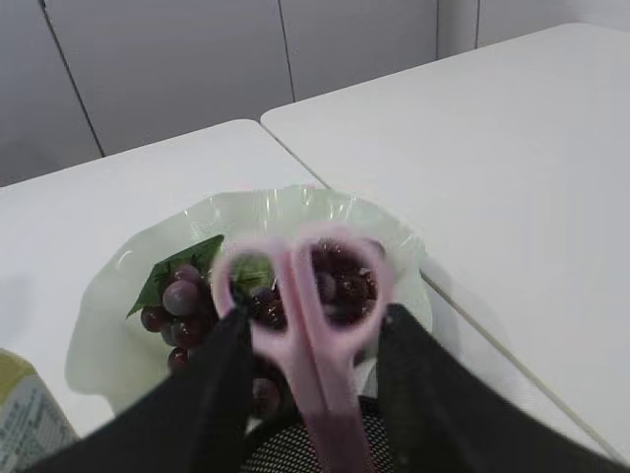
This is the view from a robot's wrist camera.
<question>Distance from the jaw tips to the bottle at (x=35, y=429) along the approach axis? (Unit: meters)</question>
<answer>Approximately 0.026 meters</answer>
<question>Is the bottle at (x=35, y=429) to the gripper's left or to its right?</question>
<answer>Left</answer>
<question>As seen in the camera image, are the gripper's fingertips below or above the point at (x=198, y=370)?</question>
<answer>Above</answer>
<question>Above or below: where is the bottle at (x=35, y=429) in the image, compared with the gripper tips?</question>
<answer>Below</answer>
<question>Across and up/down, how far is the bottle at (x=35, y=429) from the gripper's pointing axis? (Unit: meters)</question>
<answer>Left 0.096 meters; down 0.064 meters</answer>
